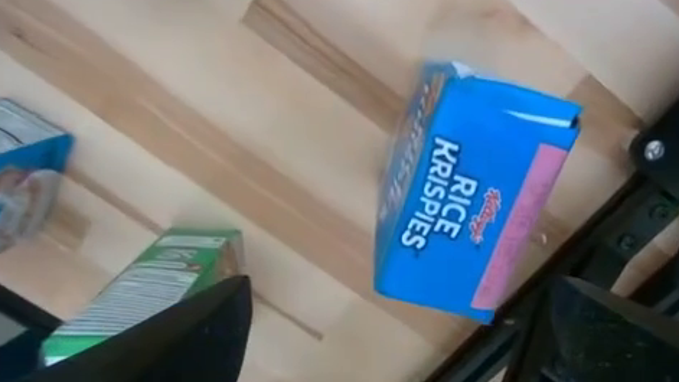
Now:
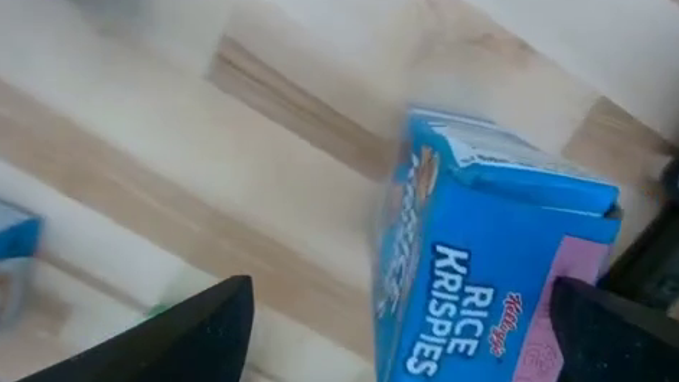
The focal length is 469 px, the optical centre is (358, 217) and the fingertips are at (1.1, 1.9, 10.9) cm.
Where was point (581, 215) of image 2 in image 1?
[553, 124]
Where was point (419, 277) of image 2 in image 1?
[420, 165]
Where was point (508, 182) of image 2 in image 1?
[497, 91]
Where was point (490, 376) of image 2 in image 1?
[468, 259]
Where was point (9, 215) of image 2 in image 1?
[45, 129]
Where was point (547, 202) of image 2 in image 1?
[526, 111]
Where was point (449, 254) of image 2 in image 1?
[444, 145]
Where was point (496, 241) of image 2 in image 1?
[484, 141]
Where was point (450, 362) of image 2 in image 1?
[436, 239]
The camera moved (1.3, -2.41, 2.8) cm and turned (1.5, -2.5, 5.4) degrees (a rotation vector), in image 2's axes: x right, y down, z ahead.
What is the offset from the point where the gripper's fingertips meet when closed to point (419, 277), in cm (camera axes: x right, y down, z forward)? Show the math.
In image 1: (420, 165)
Lens distortion: small
With the camera's turn undone = (420, 165) rotated by (-1.5, 2.5, -5.4) degrees = (436, 170)
Shift in y = 170 - 277 = -107 px
Pixels from centre = 170 - 217 = -47 px
Depth = (focal length · move down - pixels from centre · move ahead) / shift = (469 · (-2.41) - (-47) · 2.8) / (-107) = (-1130.29 - (-131.6)) / (-107) = -998.69 / (-107) = 9.3 cm
Right of the camera = (x - centre x) · depth / focal length = (419 - 358) · 9.3 / 469 = 1.2 cm
Down from the camera = (y - centre y) · depth / focal length = (277 - 217) · 9.3 / 469 = 1.2 cm
From the fingertips = (right, down, depth) - fingertips = (1.2, 1.2, 9.3) - (1.1, 1.9, 10.9) = (0.1, -0.7, -1.6) cm
Is that point where the fingertips would close? maybe
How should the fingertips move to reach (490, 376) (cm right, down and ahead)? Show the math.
In image 1: (468, 259)
Lens distortion: small
With the camera's turn undone = (468, 259) rotated by (-1.5, 2.5, -5.4) degrees = (494, 260)
Shift in y = 260 - 376 = -116 px
Pixels from centre = 260 - 217 = 43 px
Depth = (focal length · move down - pixels from centre · move ahead) / shift = (469 · (-2.41) - 43 · 2.8) / (-116) = (-1130.29 - 120.4) / (-116) = -1250.69 / (-116) = 10.8 cm
Right of the camera = (x - centre x) · depth / focal length = (490 - 358) · 10.8 / 469 = 3.0 cm
Down from the camera = (y - centre y) · depth / focal length = (376 - 217) · 10.8 / 469 = 3.7 cm
From the fingertips = (right, down, depth) - fingertips = (3.0, 3.7, 10.8) - (1.1, 1.9, 10.9) = (1.9, 1.8, -0.1) cm
Is that point where the fingertips would close? maybe
